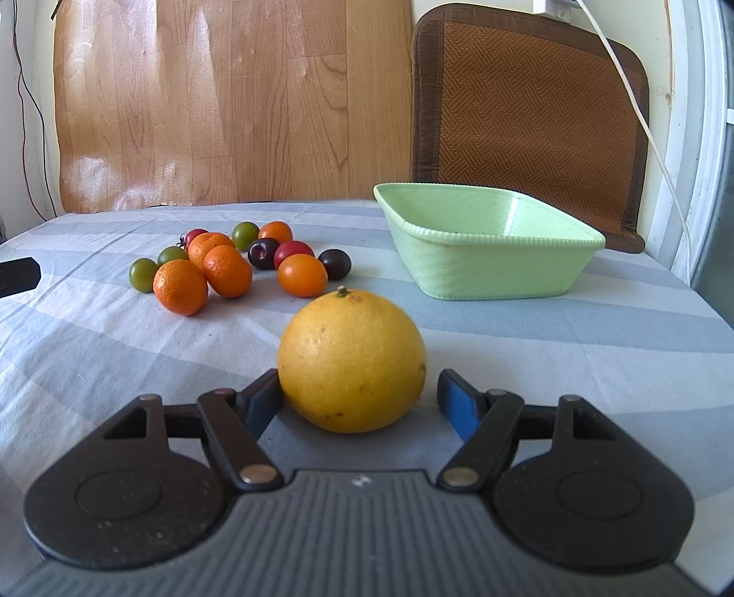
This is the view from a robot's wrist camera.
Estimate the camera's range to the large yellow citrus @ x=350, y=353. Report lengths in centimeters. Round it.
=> Approx. 11 cm.
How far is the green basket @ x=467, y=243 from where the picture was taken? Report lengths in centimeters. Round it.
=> Approx. 20 cm.
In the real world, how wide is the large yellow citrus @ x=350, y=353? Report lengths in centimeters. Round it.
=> Approx. 5 cm.
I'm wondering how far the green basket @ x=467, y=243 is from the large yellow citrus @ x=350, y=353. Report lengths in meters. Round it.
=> Approx. 0.12 m.
